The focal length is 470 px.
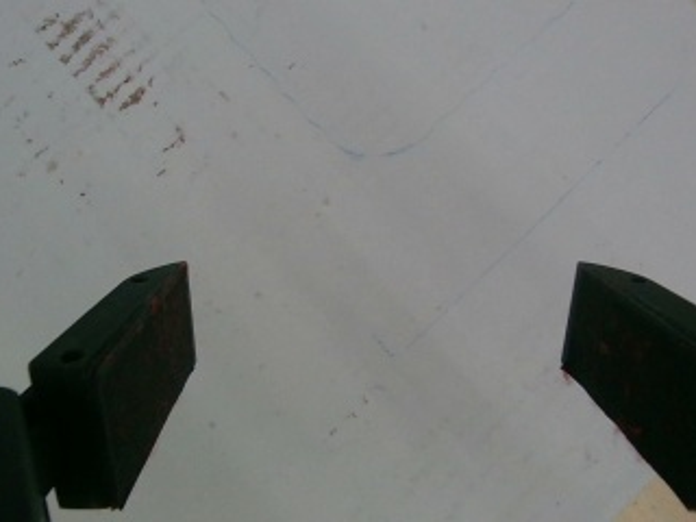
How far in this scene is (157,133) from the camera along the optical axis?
0.231 metres

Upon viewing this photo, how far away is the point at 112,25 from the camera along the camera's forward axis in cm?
23.7

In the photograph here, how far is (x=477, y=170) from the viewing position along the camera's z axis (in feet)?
0.766

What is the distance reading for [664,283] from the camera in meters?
0.229

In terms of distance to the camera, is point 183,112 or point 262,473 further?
point 183,112

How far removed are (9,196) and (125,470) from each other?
0.210m

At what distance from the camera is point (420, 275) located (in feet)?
0.738

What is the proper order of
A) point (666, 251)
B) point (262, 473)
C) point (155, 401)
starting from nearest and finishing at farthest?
point (155, 401), point (262, 473), point (666, 251)

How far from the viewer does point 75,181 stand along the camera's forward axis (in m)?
0.226

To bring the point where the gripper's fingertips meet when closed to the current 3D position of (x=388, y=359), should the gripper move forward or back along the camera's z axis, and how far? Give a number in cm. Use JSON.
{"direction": "forward", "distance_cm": 10.6}

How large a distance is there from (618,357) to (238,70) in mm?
216

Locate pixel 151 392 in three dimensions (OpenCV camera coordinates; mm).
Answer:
(-34, 23, 81)

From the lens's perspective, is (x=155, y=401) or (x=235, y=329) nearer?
(x=155, y=401)

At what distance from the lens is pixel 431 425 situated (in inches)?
8.48

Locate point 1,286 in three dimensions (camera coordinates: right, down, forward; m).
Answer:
(-0.164, 0.012, 0.217)

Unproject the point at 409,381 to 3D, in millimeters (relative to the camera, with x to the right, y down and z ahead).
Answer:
(28, 55, 218)

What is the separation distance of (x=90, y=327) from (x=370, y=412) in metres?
0.161

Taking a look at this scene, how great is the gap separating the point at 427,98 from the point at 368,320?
114 mm

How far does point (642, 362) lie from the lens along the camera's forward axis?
0.080 m

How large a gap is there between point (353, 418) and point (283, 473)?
3.9cm

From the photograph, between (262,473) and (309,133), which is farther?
(309,133)

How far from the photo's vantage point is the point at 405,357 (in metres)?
0.219

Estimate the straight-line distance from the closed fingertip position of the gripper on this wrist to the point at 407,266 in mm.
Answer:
115

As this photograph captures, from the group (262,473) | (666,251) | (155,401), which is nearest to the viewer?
(155,401)

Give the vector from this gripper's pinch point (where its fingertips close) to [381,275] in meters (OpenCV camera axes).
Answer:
(0.010, 0.000, 0.112)

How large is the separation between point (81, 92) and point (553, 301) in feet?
0.830

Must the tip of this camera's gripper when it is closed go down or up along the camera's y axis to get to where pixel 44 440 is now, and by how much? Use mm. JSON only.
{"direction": "down", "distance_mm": 19}
